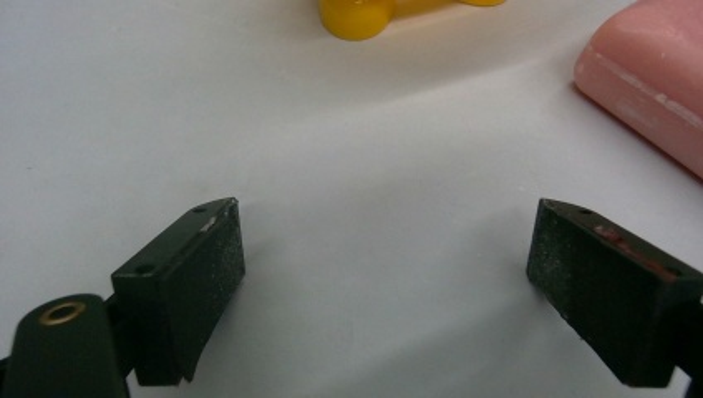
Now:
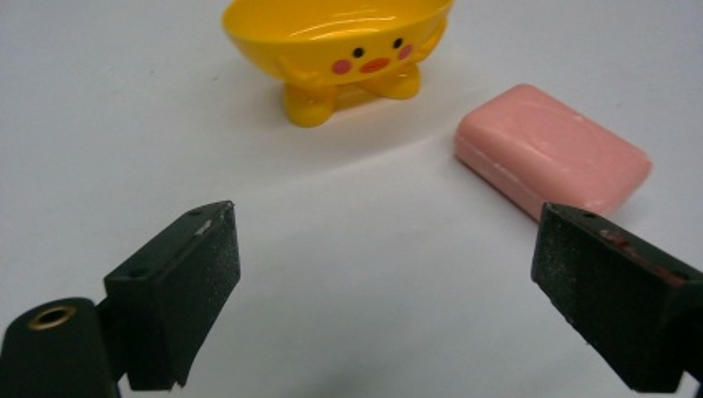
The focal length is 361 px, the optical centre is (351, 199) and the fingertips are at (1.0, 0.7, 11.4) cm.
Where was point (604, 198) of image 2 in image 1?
out of view
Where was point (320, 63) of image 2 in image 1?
out of view
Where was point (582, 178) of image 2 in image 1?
out of view
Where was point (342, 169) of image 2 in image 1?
[406, 101]
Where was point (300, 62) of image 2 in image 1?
out of view
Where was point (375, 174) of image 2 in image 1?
[456, 109]
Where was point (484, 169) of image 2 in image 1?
[630, 106]
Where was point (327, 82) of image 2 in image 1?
out of view
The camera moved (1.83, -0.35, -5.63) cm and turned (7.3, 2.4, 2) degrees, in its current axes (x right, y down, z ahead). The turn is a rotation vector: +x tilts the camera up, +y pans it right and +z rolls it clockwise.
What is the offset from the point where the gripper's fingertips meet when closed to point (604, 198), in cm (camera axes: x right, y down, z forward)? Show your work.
In image 1: out of view, so can't triangulate
Depth ≈ 14.8 cm
Right of the camera = (x - centre x) · depth / focal length = (604 - 351) · 14.8 / 361 = 10.4 cm
Down from the camera = (y - centre y) · depth / focal length = (198 - 199) · 14.8 / 361 = 0.0 cm
From the fingertips = (right, down, depth) - fingertips = (10.4, 0.0, 14.8) - (1.0, 0.7, 11.4) = (9.4, -0.7, 3.4) cm
Between the fingers? no
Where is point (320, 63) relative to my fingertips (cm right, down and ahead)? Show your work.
In image 1: out of view, so can't triangulate
Depth ≈ 17.0 cm
Right of the camera = (x - centre x) · depth / focal length = (320 - 351) · 17.0 / 361 = -1.5 cm
Down from the camera = (y - centre y) · depth / focal length = (63 - 199) · 17.0 / 361 = -6.4 cm
From the fingertips = (right, down, depth) - fingertips = (-1.5, -6.4, 17.0) - (1.0, 0.7, 11.4) = (-2.5, -7.1, 5.6) cm
Between the fingers? no
